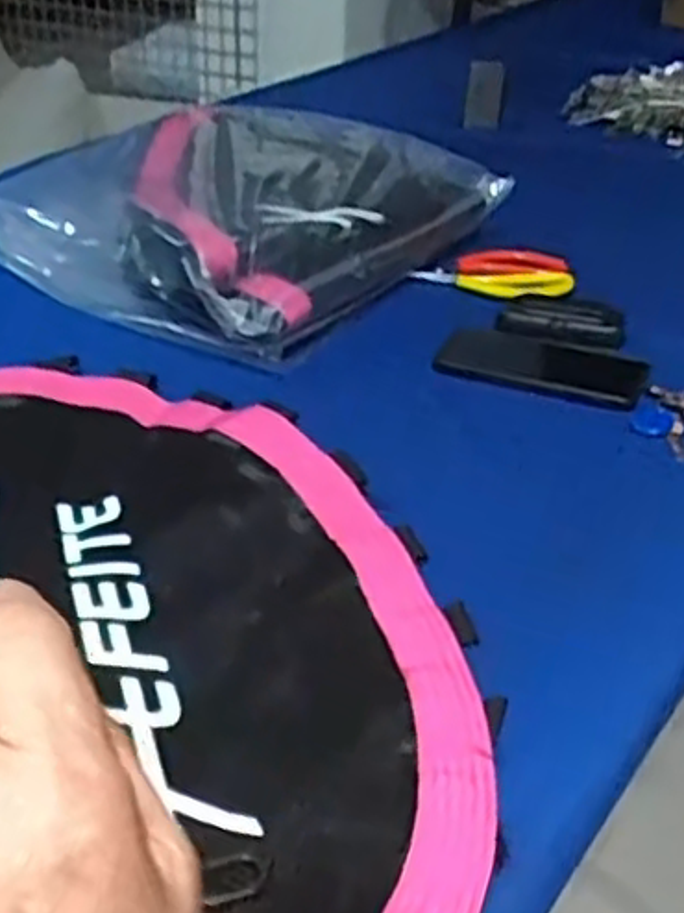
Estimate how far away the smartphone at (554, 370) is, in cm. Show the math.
Edges: (440, 346), (648, 387)
Real size across the line of sight ≈ 18.3 cm
Size in pixels = √((648 − 440)² + (387 − 346)²) = 212 px
Focal length ≈ 1050 px
Distance = focal length × real size / size in pixels = 1050 × 18.3 / 212 = 90.6 cm
